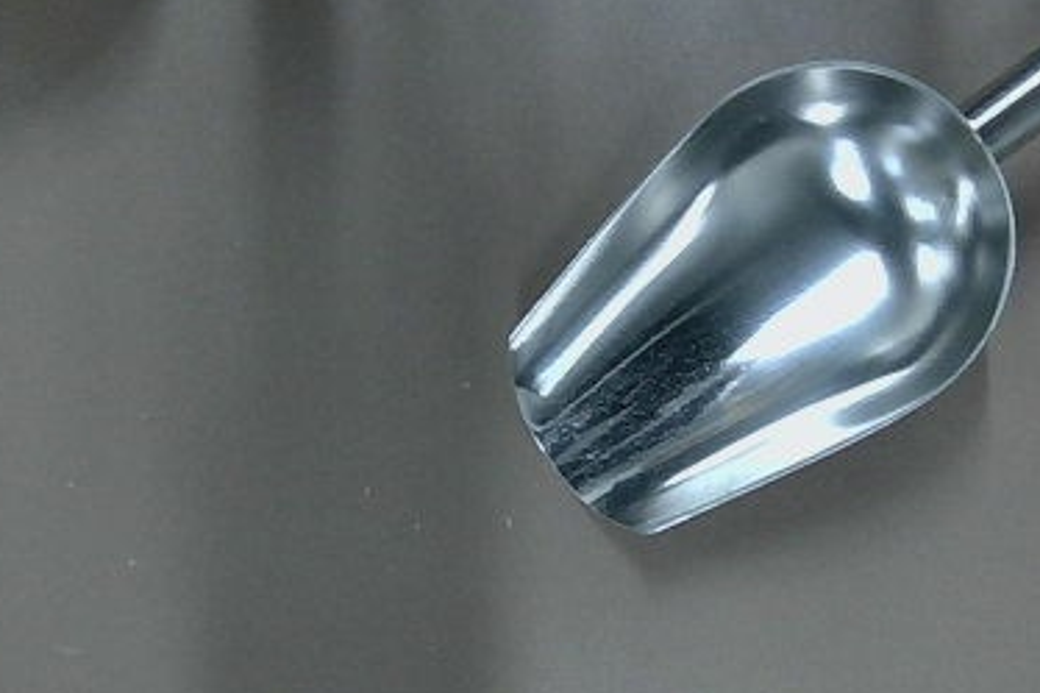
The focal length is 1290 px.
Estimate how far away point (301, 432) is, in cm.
38.8
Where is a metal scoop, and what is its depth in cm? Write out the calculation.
Position in the image: (802, 276)
Edge pixels: (802, 68), (1010, 276)
Apparent size = sqrt((1010 - 802)**2 + (276 - 68)**2) = 294 px
Actual size ~ 7.9 cm
Depth = focal length * actual size / apparent size = 1290 * 7.9 / 294 = 34.7 cm
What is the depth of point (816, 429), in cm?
35.8
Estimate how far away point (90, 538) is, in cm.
38.9
